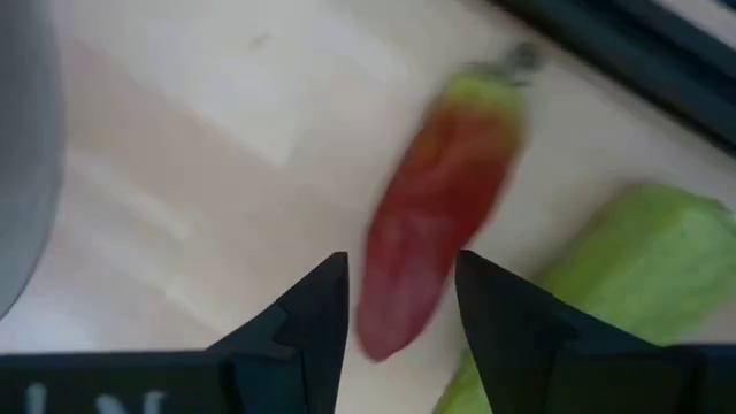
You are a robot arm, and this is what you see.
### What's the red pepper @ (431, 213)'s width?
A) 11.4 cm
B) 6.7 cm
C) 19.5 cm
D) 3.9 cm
D)

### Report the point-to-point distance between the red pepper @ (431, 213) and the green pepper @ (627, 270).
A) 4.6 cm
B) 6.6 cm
B)

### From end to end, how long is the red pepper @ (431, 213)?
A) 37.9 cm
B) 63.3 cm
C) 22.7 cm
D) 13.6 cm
D)

